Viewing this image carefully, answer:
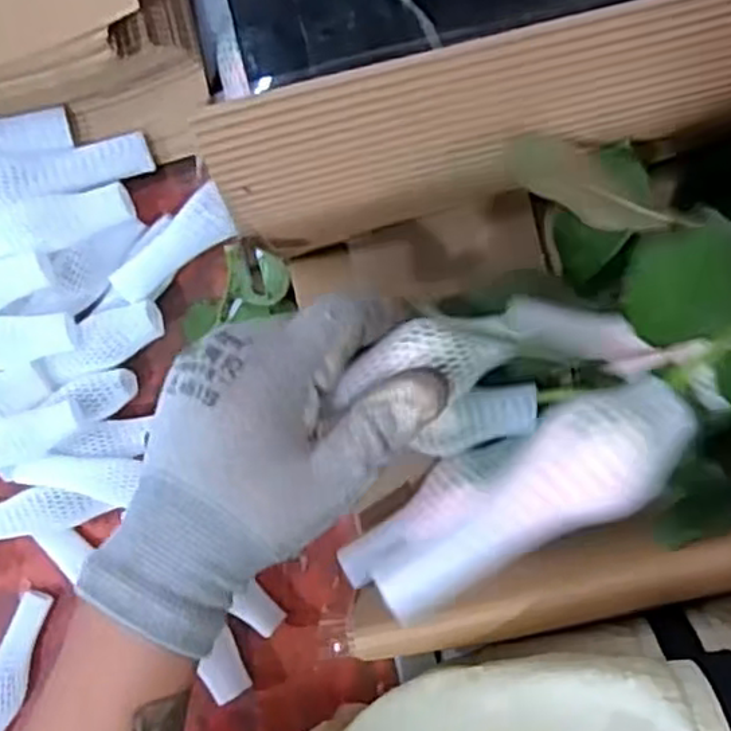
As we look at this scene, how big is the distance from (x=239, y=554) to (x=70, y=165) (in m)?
0.257

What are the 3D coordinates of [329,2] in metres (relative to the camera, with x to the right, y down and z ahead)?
(-0.015, -0.156, 0.414)

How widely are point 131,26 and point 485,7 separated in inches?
6.43

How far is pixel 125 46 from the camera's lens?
42.8 centimetres

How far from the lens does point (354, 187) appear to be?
297mm

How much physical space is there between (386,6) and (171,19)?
0.109 m

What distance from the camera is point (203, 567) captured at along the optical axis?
28.5 cm

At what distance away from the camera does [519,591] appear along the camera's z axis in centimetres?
29.4

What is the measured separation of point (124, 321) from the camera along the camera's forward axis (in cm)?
45.1

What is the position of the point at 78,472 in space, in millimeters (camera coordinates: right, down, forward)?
(-156, 61, 458)

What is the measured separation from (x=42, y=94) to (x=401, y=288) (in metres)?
0.207

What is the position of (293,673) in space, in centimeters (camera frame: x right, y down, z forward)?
(-4.2, 17.9, 46.0)

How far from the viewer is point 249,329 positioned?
30.1 centimetres

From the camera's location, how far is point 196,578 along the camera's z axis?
0.930 ft

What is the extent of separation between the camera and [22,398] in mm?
460

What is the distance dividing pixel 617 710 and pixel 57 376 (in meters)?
0.354

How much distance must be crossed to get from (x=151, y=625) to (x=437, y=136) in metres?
0.188

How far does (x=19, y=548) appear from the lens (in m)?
0.473

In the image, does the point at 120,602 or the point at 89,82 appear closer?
the point at 120,602
